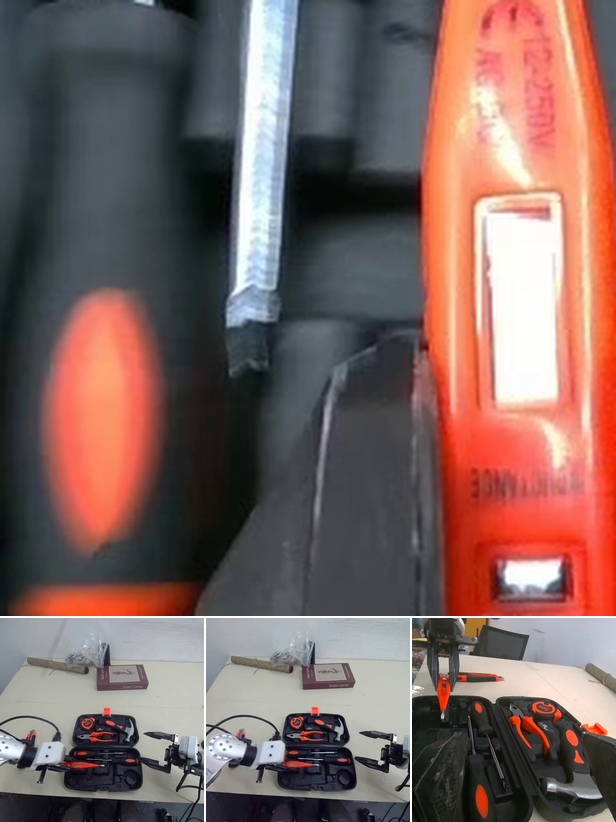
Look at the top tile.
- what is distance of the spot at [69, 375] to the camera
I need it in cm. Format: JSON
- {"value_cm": 15.5}
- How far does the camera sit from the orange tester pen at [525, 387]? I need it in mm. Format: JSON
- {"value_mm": 84}
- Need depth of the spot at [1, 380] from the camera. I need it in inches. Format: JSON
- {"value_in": 6.3}
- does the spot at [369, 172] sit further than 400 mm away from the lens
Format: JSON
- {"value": false}
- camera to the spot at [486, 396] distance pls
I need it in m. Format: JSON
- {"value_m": 0.084}
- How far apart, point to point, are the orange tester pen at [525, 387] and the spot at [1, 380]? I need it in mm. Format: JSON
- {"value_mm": 98}
